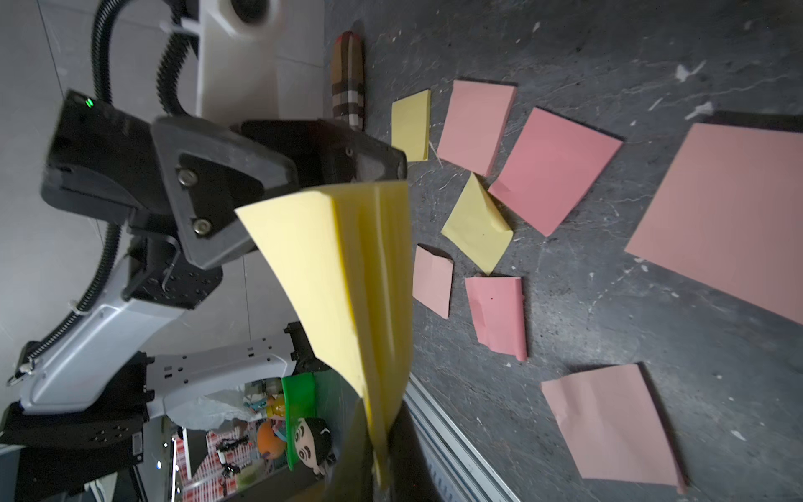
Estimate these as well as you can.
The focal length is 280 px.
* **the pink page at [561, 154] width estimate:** 7.3cm
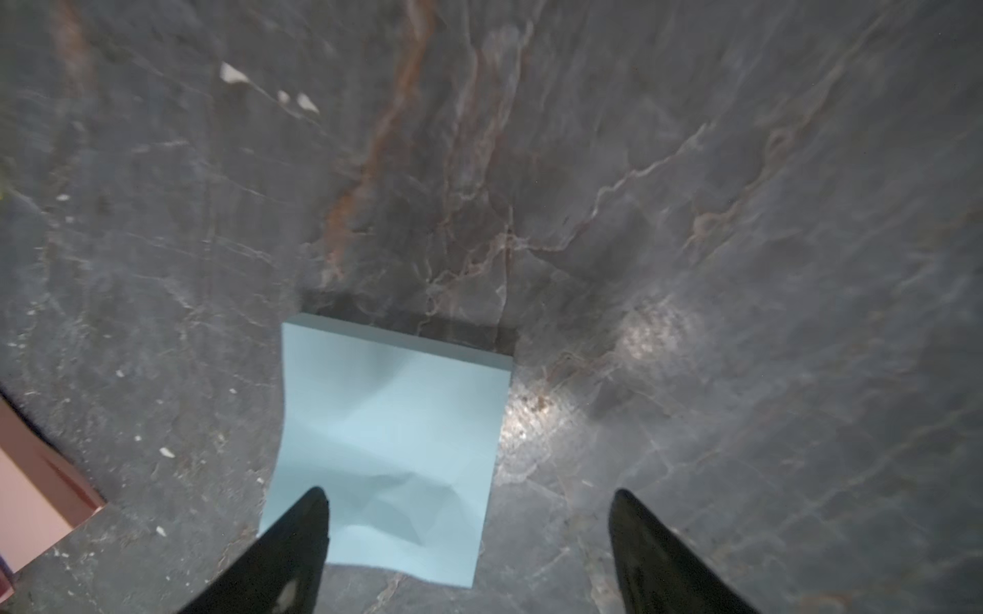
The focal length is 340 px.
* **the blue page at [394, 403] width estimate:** 8.1cm
